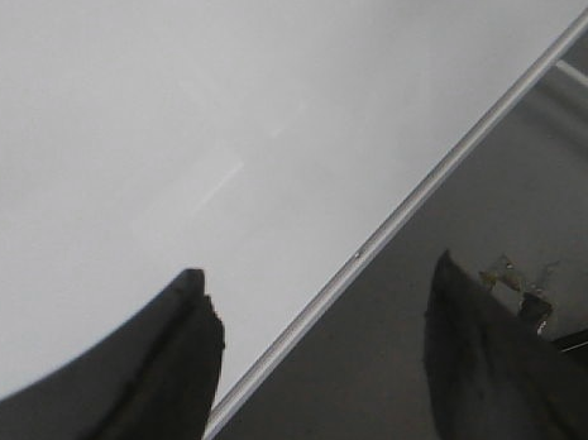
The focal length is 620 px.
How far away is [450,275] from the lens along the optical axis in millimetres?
115

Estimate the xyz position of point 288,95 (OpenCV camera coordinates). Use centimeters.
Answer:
(-0.3, -7.5, 37.1)

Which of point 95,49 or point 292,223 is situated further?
point 292,223

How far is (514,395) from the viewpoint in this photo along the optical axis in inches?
3.30

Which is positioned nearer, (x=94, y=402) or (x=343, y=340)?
(x=94, y=402)

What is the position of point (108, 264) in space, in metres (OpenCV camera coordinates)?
(-0.101, 0.024, 0.348)

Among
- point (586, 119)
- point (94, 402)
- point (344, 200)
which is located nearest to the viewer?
point (94, 402)

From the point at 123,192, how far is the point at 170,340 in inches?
10.00

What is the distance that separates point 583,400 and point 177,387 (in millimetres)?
57

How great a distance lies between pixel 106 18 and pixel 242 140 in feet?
0.339

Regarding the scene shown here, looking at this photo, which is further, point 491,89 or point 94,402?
point 491,89

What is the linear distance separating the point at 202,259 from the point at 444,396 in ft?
0.930

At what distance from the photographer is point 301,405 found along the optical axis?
1.131 metres

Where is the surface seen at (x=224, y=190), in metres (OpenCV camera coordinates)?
(-0.041, -0.018, 0.372)

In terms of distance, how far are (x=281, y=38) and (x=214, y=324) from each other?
0.861 ft

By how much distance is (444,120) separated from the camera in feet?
1.498

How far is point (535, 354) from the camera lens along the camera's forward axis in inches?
3.43

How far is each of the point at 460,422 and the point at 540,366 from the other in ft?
0.083

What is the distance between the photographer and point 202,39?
327 mm

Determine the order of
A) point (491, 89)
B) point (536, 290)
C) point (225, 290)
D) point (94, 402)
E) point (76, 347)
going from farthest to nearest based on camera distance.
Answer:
point (536, 290) > point (491, 89) > point (225, 290) > point (76, 347) > point (94, 402)

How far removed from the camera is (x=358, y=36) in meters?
0.381

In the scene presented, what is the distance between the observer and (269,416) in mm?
1132

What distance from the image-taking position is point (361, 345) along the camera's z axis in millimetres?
1151
